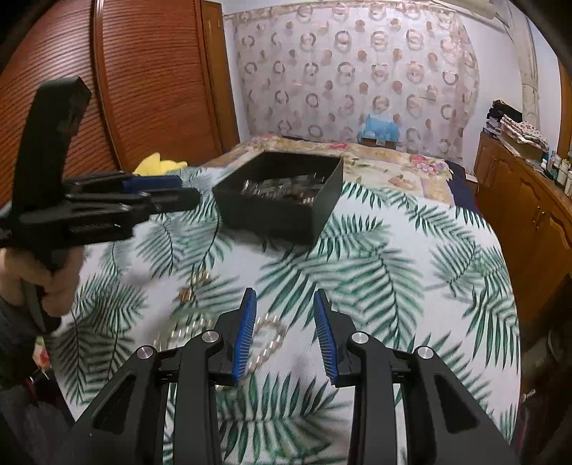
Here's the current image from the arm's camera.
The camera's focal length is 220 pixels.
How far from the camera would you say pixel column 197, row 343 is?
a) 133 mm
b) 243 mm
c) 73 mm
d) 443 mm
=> c
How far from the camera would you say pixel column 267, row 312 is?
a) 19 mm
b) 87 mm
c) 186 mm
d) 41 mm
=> c
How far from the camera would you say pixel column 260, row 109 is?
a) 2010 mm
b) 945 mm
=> a
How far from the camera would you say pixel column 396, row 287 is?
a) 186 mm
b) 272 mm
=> a
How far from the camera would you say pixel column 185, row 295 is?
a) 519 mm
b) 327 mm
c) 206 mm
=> c
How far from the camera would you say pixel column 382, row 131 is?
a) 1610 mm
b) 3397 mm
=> a
